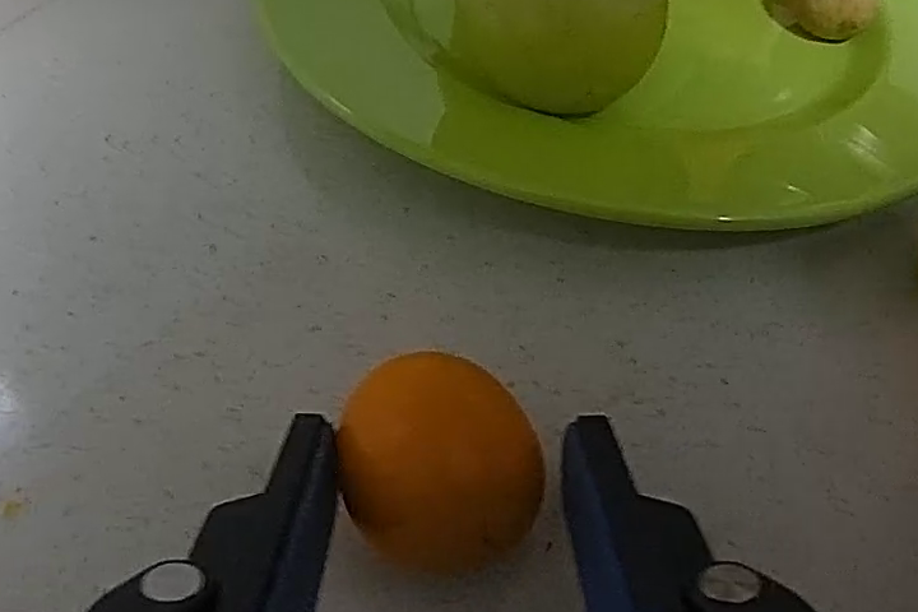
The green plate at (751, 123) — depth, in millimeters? 184
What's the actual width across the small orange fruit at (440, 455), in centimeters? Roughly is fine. 3
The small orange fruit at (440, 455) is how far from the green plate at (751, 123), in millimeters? 124
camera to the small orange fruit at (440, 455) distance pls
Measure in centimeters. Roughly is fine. 11
